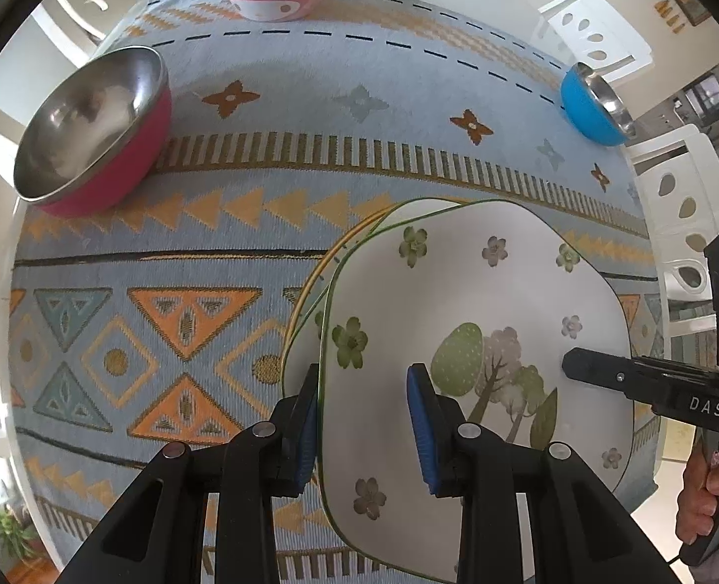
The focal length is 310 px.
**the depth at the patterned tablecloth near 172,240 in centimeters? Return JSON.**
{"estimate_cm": 15.5}

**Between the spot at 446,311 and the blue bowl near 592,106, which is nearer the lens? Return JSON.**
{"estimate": "spot at 446,311"}

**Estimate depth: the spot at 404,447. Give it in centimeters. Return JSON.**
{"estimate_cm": 11.7}

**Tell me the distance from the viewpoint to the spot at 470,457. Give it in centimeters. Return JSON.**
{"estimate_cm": 6.6}

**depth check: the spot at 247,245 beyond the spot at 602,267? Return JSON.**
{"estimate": false}

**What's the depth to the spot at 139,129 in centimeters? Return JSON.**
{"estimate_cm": 10.5}

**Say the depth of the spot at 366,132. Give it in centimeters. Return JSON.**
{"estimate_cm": 19.5}

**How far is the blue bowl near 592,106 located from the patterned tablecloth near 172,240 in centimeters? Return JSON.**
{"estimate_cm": 41.5}

